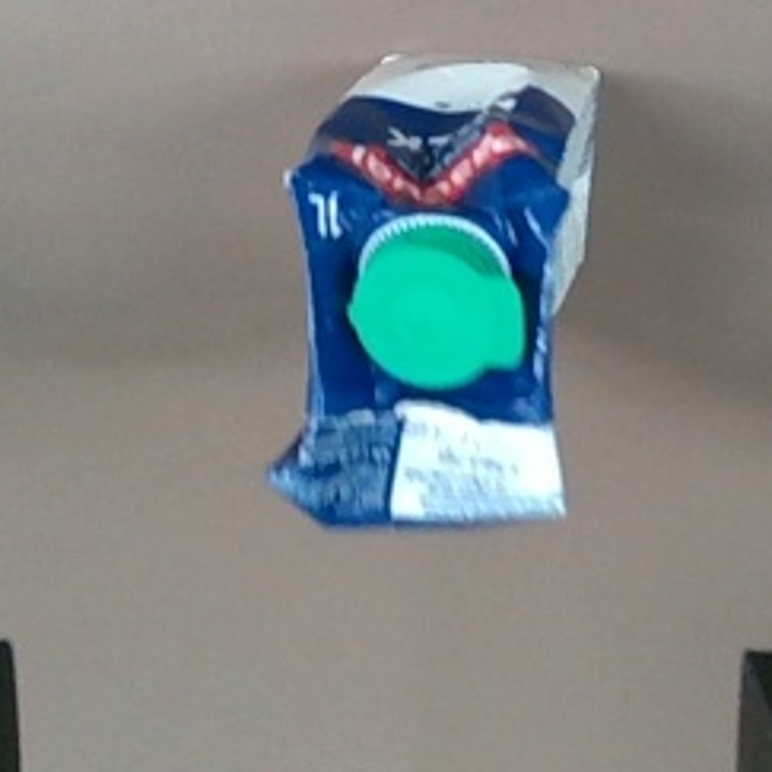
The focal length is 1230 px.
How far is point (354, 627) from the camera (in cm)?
49.2
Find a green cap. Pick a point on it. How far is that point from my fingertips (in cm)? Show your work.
Where the fingertips would meet: pixel (391, 681), depth ≈ 16.4 cm
Green cap: pixel (440, 316), depth ≈ 24.2 cm
Forward = object depth − fingertip depth = 24.2 − 16.4 = 7.8 cm
Right of the fingertips ≈ 0.4 cm
Down from the fingertips ≈ -4.4 cm
Straight-line distance = √(forward² + right² + down²) = √(7.8² + 0.4² + (-4.4)²) = 9.0 cm
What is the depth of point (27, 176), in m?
0.45
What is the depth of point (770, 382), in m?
0.44
